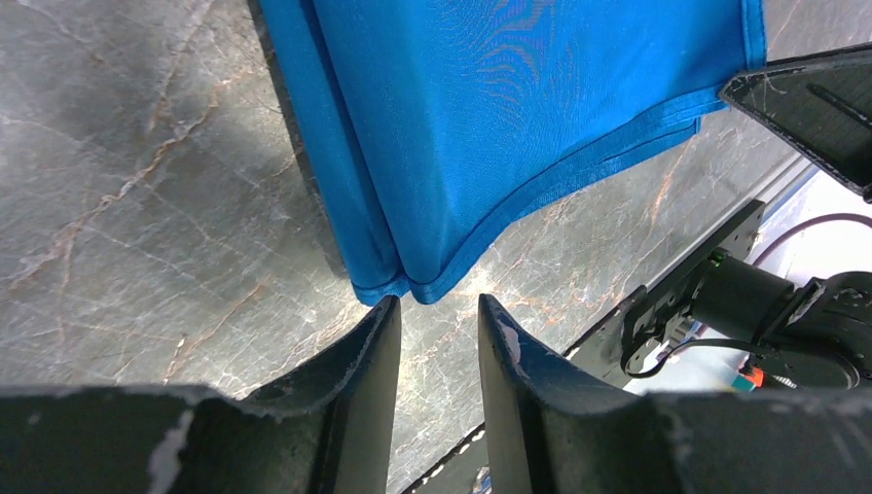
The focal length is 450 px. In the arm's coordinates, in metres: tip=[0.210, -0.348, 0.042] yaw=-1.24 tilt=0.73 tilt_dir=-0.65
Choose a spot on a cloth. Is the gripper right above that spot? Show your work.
Cloth: pixel (479, 103)
Going straight down, the gripper lands at: (410, 283)
Gap right in the picture ≈ 0.040 m
Gap up in the picture ≈ 0.056 m
Picture right, in the arm's axes = (cos(yaw), sin(yaw)) = (cos(-1.24), sin(-1.24)) = (0.325, -0.946)
Picture up, in the arm's axes = (-sin(yaw), cos(yaw)) = (0.946, 0.325)
Move = gap right × picture right + gap up × picture up = 0.040 × (0.325, -0.946) + 0.056 × (0.946, 0.325) = (0.066, -0.020) m
Target = tip + move = (0.210, -0.348) + (0.066, -0.020) = (0.276, -0.368) m
Length of the move = √(0.066² + (-0.020)²) = 0.069 m
Lined up (within 0.02 m)? 0.069 ≥ 0.02, so no
